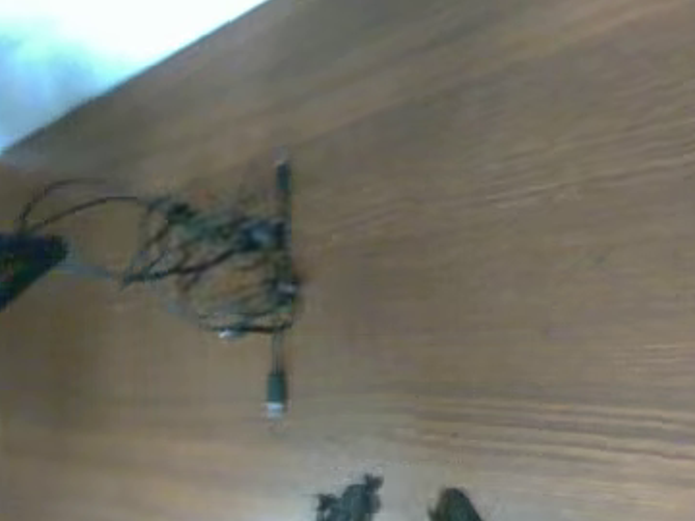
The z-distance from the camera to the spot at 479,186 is forty-five centimetres.
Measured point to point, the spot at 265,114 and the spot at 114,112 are twenty-nine centimetres apart.
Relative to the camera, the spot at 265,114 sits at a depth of sixty-two centimetres.
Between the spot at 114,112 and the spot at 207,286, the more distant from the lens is the spot at 114,112.
